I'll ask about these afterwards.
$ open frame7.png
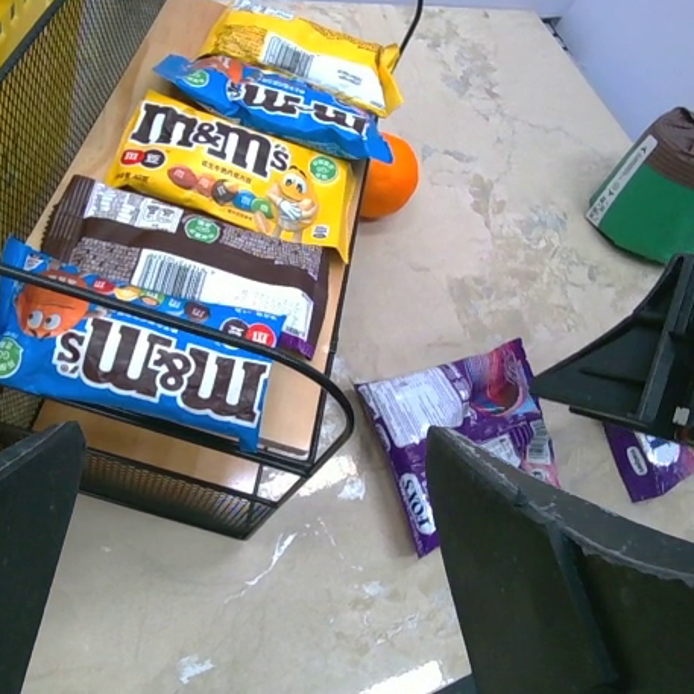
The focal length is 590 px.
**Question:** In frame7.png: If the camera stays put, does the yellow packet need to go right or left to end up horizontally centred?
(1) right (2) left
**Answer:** (1)

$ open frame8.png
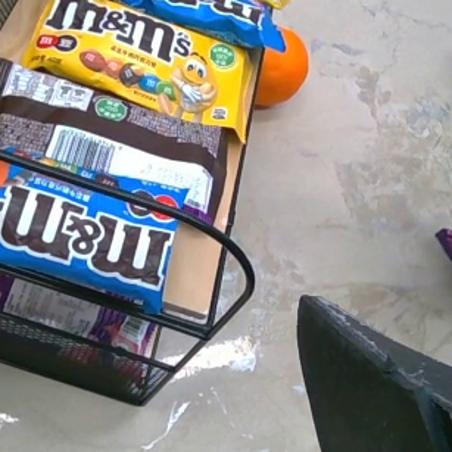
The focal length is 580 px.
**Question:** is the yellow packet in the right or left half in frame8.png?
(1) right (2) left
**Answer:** (2)

